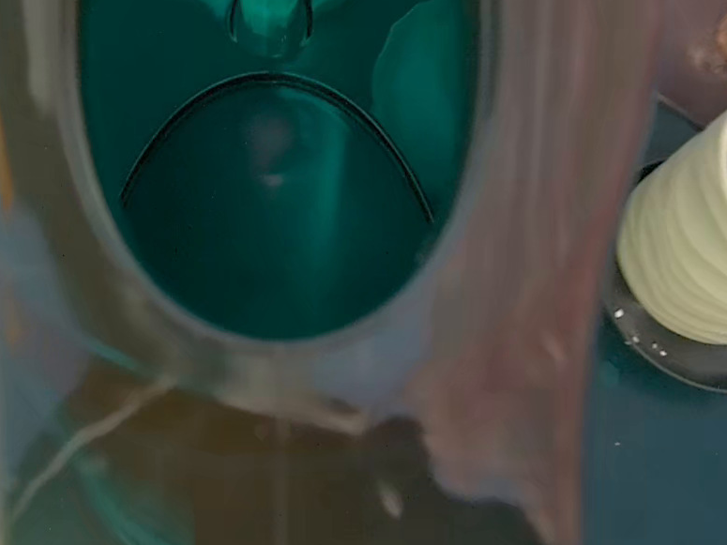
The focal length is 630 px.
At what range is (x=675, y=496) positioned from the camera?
376mm

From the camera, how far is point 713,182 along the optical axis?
329 mm

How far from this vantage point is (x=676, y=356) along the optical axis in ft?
1.293

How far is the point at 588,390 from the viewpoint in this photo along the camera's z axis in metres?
0.379

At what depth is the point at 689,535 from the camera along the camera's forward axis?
370mm

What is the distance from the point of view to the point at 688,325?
1.235 ft

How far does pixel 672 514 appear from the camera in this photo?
0.372m

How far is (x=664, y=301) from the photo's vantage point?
37.6 centimetres

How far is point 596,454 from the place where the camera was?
1.229 feet

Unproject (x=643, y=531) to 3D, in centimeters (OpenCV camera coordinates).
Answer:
(14.7, 13.2, 36.6)
